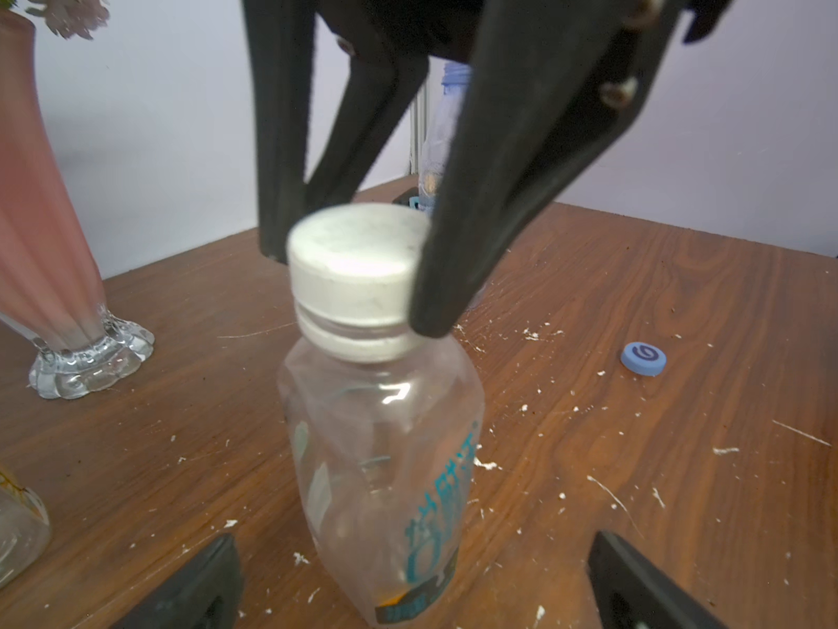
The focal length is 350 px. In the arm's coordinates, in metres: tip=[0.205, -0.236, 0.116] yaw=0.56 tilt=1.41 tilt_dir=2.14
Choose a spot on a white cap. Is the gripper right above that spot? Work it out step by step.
White cap: at (356, 256)
Where the gripper would land: below the picture
Error right in the picture ≈ -0.009 m
Error up in the picture ≈ 0.027 m
Picture right, in the arm's axes = (cos(yaw), sin(yaw)) = (cos(0.56), sin(0.56)) = (0.847, 0.531)
Picture up, in the arm's axes = (-sin(yaw), cos(yaw)) = (-0.531, 0.847)
Move = error right * picture right + error up * picture up = -0.009 * (0.847, 0.531) + 0.027 * (-0.531, 0.847) = (-0.022, 0.018) m
Target = tip + move = (0.205, -0.236) + (-0.022, 0.018) = (0.183, -0.218) m
Length of the move = sqrt((-0.022)^2 + 0.018^2) = 0.028 m
Lined up (within 0.02 m)? 0.028 >= 0.02, so no
